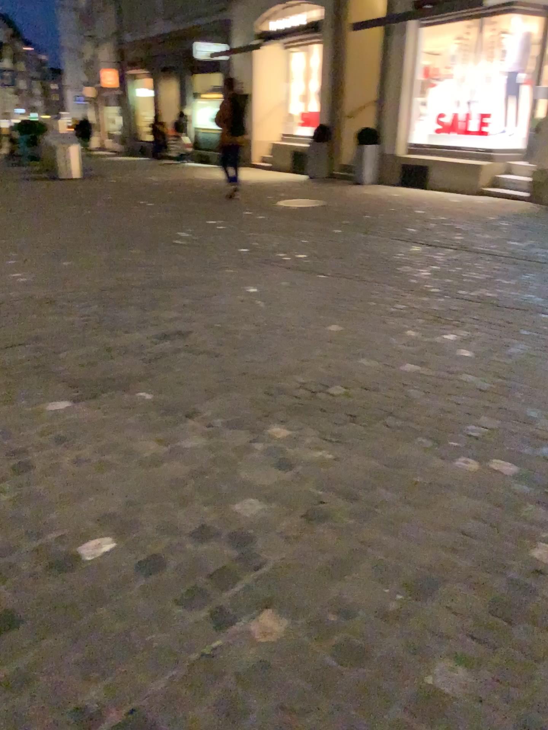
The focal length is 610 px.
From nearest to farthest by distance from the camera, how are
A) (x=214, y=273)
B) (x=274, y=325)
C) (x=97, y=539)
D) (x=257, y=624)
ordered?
(x=257, y=624) < (x=97, y=539) < (x=274, y=325) < (x=214, y=273)

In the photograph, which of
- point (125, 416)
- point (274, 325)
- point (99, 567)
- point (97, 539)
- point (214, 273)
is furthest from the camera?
point (214, 273)

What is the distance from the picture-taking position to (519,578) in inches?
68.2

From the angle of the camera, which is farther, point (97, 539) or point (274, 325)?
point (274, 325)

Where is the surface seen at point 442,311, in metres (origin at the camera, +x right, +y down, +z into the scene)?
(1.13, -0.31, 4.04)

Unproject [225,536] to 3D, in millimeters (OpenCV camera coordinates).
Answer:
(-149, 565, 1908)

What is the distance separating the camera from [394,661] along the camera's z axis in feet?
4.83

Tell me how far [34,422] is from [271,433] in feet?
3.41

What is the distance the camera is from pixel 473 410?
8.85 feet

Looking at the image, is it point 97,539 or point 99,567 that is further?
point 97,539

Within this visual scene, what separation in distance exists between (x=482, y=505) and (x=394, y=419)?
0.64m

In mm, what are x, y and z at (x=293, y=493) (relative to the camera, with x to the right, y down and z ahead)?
(74, 477, 2119)

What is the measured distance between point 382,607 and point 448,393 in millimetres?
1427

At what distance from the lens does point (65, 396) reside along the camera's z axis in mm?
2857

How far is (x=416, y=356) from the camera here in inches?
129

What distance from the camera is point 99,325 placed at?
376cm

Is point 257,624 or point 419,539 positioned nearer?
point 257,624

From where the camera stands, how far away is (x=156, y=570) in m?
1.77

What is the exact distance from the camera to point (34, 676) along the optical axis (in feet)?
4.74

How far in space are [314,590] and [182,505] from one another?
585 millimetres

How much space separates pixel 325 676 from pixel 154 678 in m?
0.41

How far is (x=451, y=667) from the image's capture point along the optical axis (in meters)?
1.45

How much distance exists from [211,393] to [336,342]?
36.9 inches
